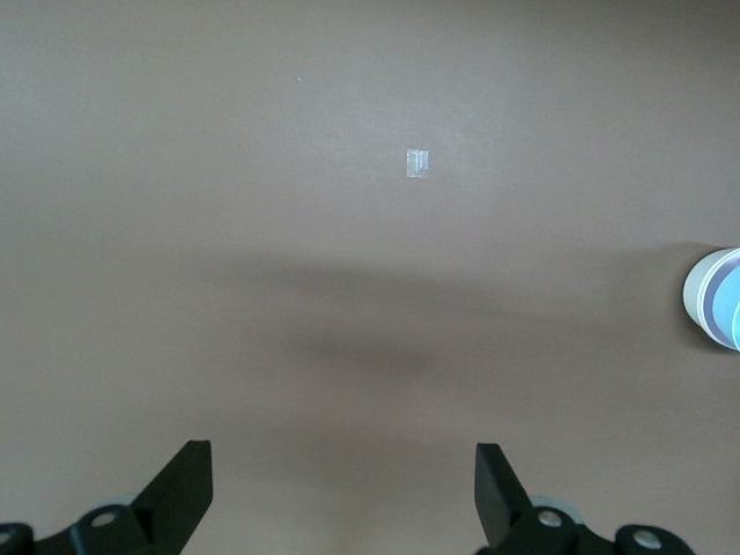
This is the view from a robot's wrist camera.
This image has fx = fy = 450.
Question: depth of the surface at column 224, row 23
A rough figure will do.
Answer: 49 centimeters.

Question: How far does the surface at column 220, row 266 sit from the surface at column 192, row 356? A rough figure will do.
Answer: 13 centimeters.

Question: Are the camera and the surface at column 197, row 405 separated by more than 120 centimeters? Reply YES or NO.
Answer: NO.

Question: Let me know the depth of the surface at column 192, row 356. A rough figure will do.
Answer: 58 centimeters.

